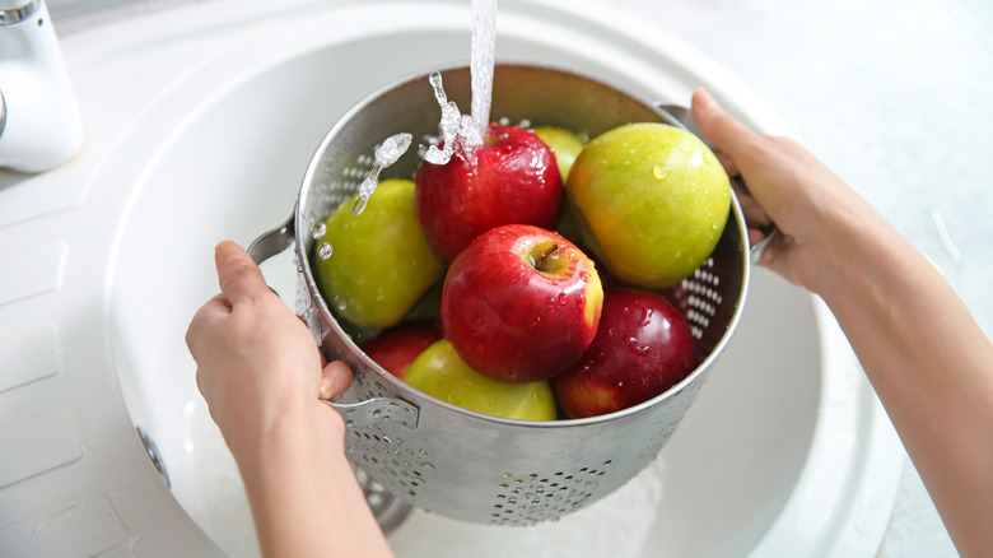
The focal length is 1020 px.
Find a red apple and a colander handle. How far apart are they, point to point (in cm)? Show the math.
Red apple: pixel (521, 303), depth ≈ 43.6 cm
Colander handle: pixel (344, 409), depth ≈ 42.6 cm
Gap in the image plane ≈ 8.6 cm
Depth gap = 43.6 - 42.6 = 1.0 cm
Distance = √(gap in the image plane² + depth gap²) = √(8.6² + 1.0²) = 8.7 cm
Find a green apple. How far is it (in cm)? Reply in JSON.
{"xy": [649, 201], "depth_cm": 48.0}
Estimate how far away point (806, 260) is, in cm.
54.8
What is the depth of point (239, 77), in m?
0.62
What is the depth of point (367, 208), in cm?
51.7
